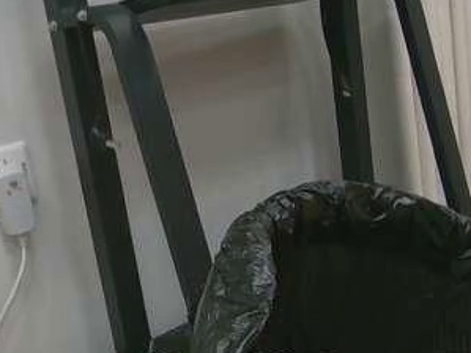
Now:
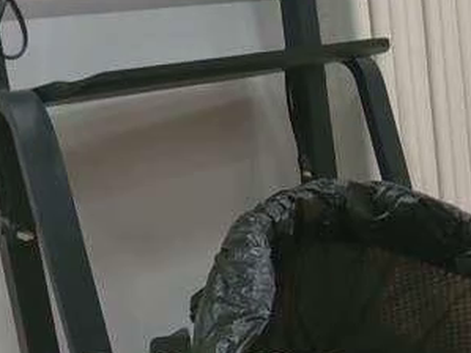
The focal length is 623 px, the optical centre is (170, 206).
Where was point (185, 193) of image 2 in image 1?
[227, 116]
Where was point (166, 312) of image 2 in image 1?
[212, 231]
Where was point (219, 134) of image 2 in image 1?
[257, 60]
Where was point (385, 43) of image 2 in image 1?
out of view
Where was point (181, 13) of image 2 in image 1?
out of view
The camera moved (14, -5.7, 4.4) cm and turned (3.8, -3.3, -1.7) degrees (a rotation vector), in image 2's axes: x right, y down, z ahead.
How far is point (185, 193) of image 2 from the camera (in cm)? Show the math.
In image 1: (227, 116)
Lens distortion: small
Corrected for the turn = (227, 116) rotated by (-3.8, 3.3, 1.7) degrees = (265, 160)
Disparity in x = 265 - 185 = 80 px
Pixels from centre = 265 - 170 = 95 px
Depth = (focal length × move right - pixels from centre × move ahead) / disparity = (623 × 14 - 95 × 4.4) / 80 = (8722 - 418) / 80 = 8304 / 80 = 103.8 cm
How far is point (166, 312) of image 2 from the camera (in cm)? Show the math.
In image 1: (212, 231)
Lens distortion: small
Corrected for the turn = (212, 231) rotated by (-3.8, 3.3, 1.7) degrees = (247, 275)
Disparity in x = 247 - 166 = 81 px
Pixels from centre = 247 - 170 = 77 px
Depth = (focal length × move right - pixels from centre × move ahead) / disparity = (623 × 14 - 77 × 4.4) / 81 = (8722 - 338.8) / 81 = 8383.2 / 81 = 103.5 cm
